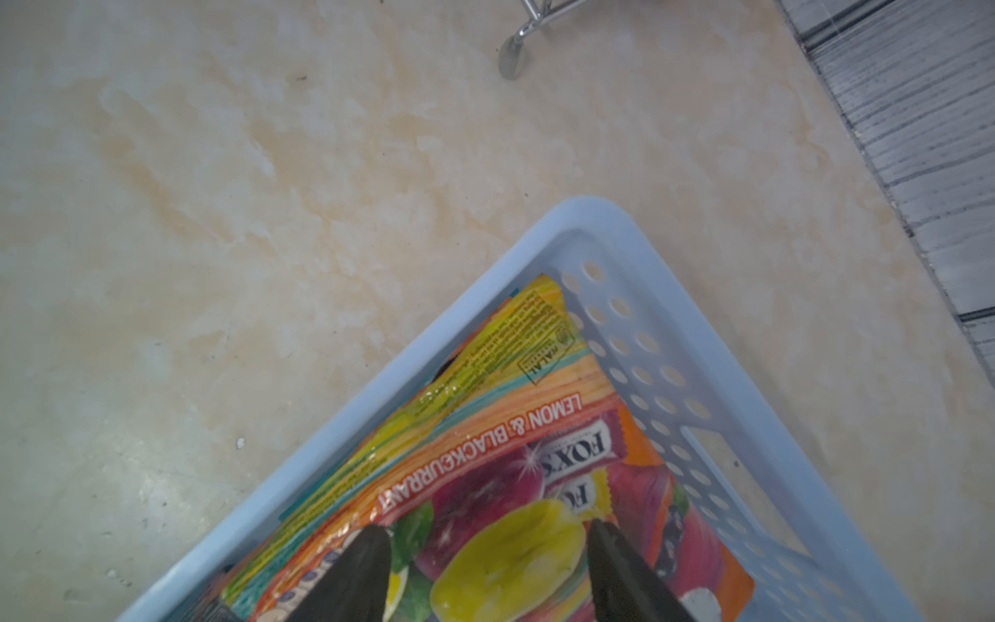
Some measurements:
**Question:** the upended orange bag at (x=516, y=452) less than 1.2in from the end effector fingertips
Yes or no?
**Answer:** Yes.

